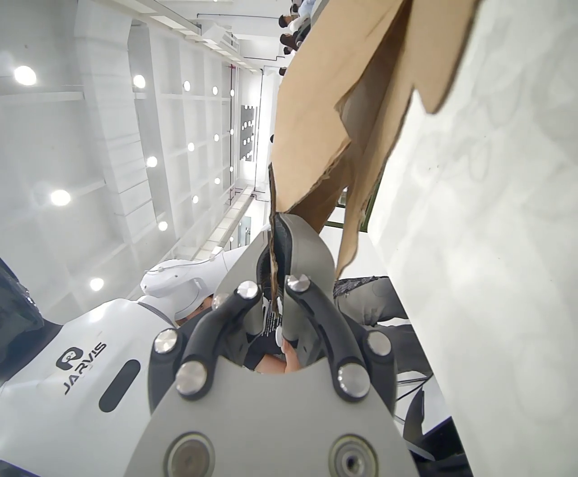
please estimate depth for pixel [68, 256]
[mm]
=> 3573 mm
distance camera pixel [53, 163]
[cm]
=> 321.9 cm
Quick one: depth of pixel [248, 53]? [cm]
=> 585.9 cm
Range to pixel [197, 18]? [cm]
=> 437.1 cm
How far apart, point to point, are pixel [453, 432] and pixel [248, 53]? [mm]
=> 7774 mm
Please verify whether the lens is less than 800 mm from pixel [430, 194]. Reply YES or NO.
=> YES
